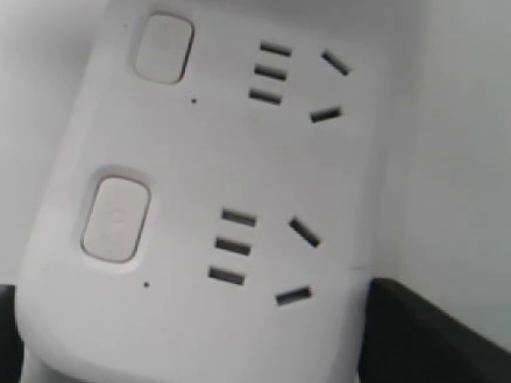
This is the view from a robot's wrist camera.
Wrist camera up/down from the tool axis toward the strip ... up
